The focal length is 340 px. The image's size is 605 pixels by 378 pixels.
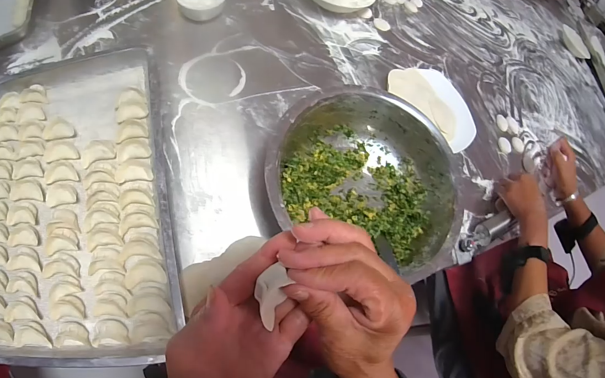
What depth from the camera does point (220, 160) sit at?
1.607 ft

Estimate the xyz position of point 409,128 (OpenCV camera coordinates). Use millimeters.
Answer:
(170, -91, 508)

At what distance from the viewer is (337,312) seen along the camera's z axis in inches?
8.54

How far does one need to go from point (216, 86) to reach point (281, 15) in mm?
242

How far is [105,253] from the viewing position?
0.377 m

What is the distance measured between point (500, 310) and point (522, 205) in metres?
0.214

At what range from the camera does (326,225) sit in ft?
0.740

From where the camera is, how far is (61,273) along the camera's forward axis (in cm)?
36.5

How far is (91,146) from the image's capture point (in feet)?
1.400

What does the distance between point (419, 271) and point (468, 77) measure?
51.5cm

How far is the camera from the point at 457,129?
592 mm

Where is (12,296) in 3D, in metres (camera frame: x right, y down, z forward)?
(-0.402, 0.165, 0.333)

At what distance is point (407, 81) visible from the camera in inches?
23.57

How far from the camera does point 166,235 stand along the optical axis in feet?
1.258

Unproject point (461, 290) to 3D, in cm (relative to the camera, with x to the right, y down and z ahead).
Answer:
(31.8, 19.5, 59.2)

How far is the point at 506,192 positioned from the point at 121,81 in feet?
2.304

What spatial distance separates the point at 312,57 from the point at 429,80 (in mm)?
239
